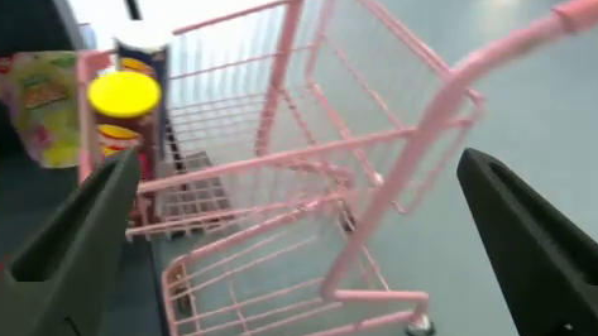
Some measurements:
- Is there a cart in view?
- Yes, there is a small wire shopping cart.
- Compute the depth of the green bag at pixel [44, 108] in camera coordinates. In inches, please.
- Somewhere near 26.4 in.
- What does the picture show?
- It shows a gripper's view of a pink toy-like shopping cart with lidded cylindrical containers at its left end and a colourful packet nearby.
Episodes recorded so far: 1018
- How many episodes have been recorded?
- 1018 episodes
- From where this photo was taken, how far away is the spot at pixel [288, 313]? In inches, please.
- 43.9 in or so.
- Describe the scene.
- A small pink wire shopping cart stands on a plain grey-blue surface, with two dark gripper fingers at the sides of the view. Two cylindrical containers, one with a yellow lid and one with a white lid, are at the left end of the cart. A colourful packet with green on it is at the far left, near a dark area.
